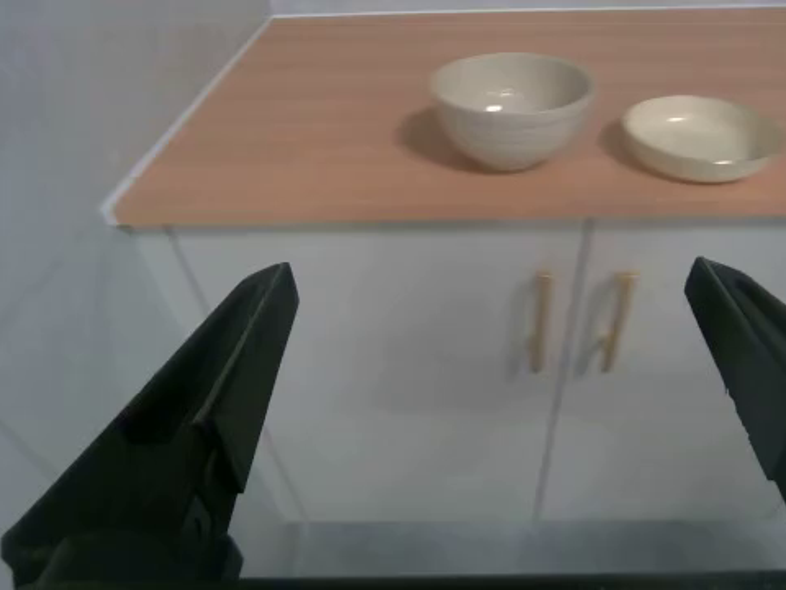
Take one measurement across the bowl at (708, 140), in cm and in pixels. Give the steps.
Real span: about 15.2 cm
Edges: (626, 130), (780, 149)
Span in the image = sqrt((780 - 626)^2 + (149 - 130)^2) = 155 px
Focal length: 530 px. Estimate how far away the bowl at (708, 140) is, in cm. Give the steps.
Distance from the camera = focal length * real span / span in the image = 530 * 15.2 / 155 = 52.0 cm
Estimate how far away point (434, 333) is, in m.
0.57
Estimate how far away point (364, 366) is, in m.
0.62
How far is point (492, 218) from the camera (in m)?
0.46
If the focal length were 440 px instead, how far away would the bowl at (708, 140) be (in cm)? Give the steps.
Distance from the camera = focal length * real span / span in the image = 440 * 15.2 / 155 = 43.1 cm
